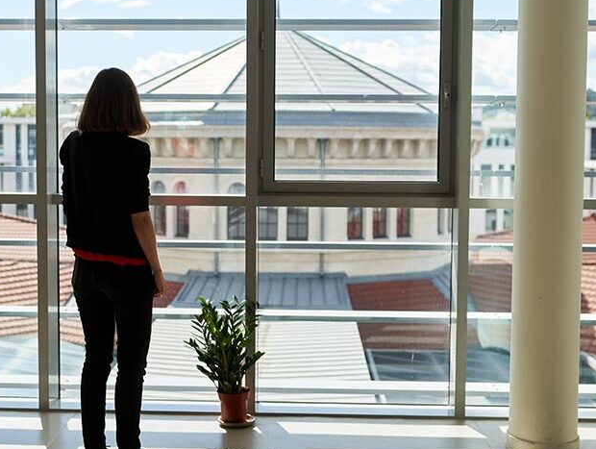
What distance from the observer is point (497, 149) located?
4530mm

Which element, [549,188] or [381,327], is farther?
[381,327]

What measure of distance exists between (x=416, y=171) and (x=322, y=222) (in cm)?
53

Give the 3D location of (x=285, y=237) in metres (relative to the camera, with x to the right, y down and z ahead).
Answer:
(-0.06, 0.07, 4.62)

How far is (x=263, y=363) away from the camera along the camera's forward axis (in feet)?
15.4

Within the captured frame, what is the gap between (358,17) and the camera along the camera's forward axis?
4522 millimetres

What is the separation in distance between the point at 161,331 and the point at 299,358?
2.30 feet

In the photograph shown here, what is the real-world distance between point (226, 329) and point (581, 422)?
1749mm

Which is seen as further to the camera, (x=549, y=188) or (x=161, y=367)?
(x=161, y=367)

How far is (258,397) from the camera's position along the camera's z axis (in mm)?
4676

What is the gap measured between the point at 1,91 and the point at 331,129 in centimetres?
164

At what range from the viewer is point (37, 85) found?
4479 millimetres

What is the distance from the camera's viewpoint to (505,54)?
447cm

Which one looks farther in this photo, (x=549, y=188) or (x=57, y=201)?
(x=57, y=201)

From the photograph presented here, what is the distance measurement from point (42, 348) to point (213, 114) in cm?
142

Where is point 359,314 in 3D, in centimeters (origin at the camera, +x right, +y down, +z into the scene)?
(30, 45, 465)

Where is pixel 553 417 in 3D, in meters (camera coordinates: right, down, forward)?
(1.08, 0.82, 3.97)

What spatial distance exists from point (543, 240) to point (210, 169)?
5.39 feet

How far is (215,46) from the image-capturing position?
454 cm

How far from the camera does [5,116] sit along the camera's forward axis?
15.2 feet

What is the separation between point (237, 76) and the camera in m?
4.55
